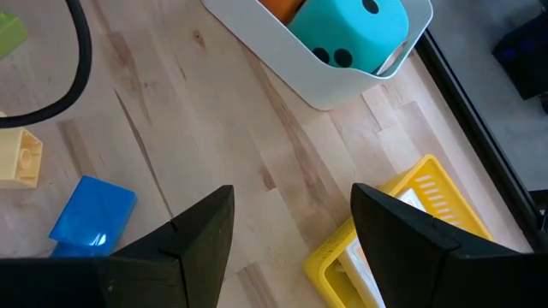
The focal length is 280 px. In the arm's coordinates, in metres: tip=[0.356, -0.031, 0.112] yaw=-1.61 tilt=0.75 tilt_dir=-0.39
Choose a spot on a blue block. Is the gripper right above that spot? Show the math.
Blue block: pixel (92, 222)
Spot straight below the gripper: (238, 225)
Gap right in the image ~ -0.094 m
Gap up in the image ~ -0.004 m
Image right, in the arm's axes = (cos(yaw), sin(yaw)) = (cos(-1.61), sin(-1.61)) = (-0.039, -0.999)
Image up, in the arm's axes = (-sin(yaw), cos(yaw)) = (0.999, -0.039)
Move = gap right * image right + gap up * image up = -0.094 * (-0.039, -0.999) + (-0.004) * (0.999, -0.039) = (0.000, 0.094) m
Goal = tip + move = (0.356, -0.031) + (0.000, 0.094) = (0.356, 0.063) m
Length of the move = sqrt(0.000**2 + 0.094**2) = 0.094 m
Lined up (within 0.02 m)? 0.094 >= 0.02, so no
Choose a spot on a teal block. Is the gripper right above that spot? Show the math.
Teal block: pixel (353, 31)
Spot straight below the gripper: (238, 225)
Gap right in the image ~ 0.067 m
Gap up in the image ~ 0.140 m
Image right, in the arm's axes = (cos(yaw), sin(yaw)) = (cos(-1.61), sin(-1.61)) = (-0.039, -0.999)
Image up, in the arm's axes = (-sin(yaw), cos(yaw)) = (0.999, -0.039)
Move = gap right * image right + gap up * image up = 0.067 * (-0.039, -0.999) + 0.140 * (0.999, -0.039) = (0.137, -0.072) m
Goal = tip + move = (0.356, -0.031) + (0.137, -0.072) = (0.493, -0.103) m
Length of the move = sqrt(0.137**2 + (-0.072)**2) = 0.155 m
Lined up (within 0.02 m)? 0.155 >= 0.02, so no
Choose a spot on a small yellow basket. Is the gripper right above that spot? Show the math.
Small yellow basket: pixel (426, 179)
Spot straight below the gripper: (238, 225)
Gap right in the image ~ 0.165 m
Gap up in the image ~ 0.043 m
Image right, in the arm's axes = (cos(yaw), sin(yaw)) = (cos(-1.61), sin(-1.61)) = (-0.039, -0.999)
Image up, in the arm's axes = (-sin(yaw), cos(yaw)) = (0.999, -0.039)
Move = gap right * image right + gap up * image up = 0.165 * (-0.039, -0.999) + 0.043 * (0.999, -0.039) = (0.037, -0.167) m
Goal = tip + move = (0.356, -0.031) + (0.037, -0.167) = (0.393, -0.198) m
Length of the move = sqrt(0.037**2 + (-0.167)**2) = 0.171 m
Lined up (within 0.02 m)? 0.171 >= 0.02, so no
